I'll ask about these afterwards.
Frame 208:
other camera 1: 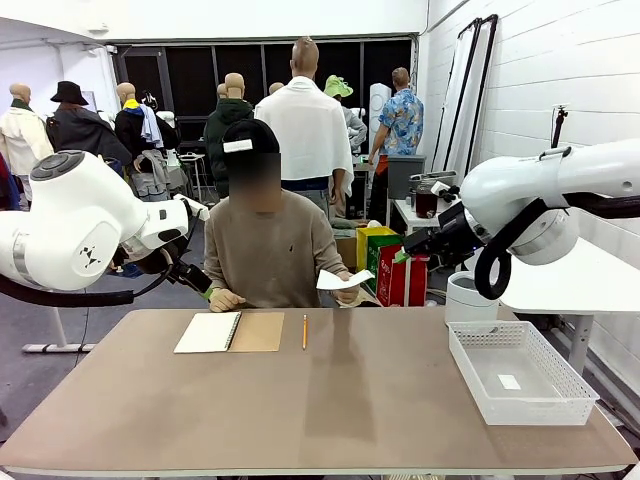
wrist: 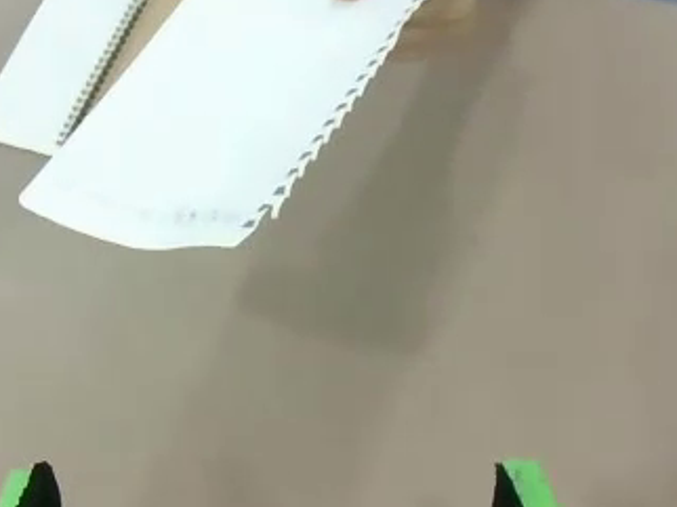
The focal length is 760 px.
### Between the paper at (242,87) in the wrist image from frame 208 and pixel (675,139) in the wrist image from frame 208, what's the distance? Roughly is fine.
~27 centimeters

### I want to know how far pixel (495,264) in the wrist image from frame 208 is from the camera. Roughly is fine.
~45 centimeters

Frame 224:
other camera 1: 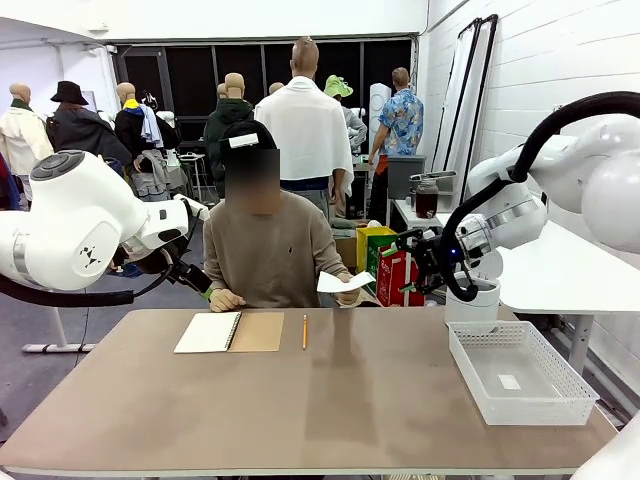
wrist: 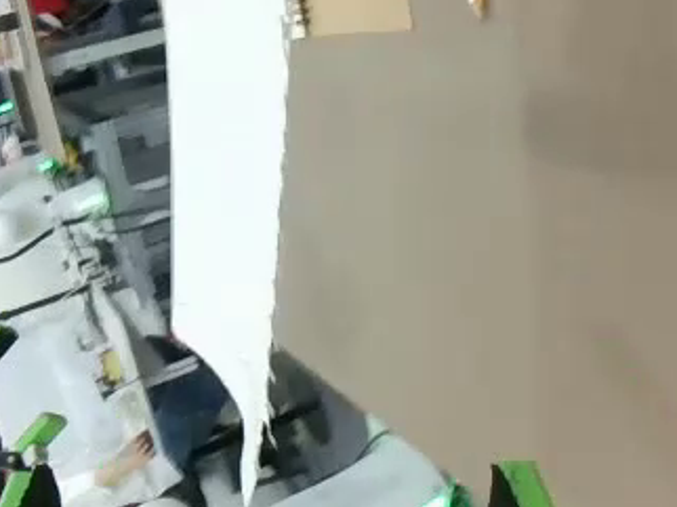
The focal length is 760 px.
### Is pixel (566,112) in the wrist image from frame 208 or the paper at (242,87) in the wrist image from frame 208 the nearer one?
the paper at (242,87) in the wrist image from frame 208

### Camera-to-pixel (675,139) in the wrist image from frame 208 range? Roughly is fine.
~44 centimeters

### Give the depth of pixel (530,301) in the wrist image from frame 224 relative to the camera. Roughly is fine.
~44 centimeters

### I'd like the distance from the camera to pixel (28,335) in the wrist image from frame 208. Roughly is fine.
~57 centimeters

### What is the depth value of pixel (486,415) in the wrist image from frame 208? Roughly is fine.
~42 centimeters

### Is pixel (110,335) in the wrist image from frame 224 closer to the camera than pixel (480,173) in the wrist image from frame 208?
no

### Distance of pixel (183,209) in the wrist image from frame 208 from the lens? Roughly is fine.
~30 centimeters

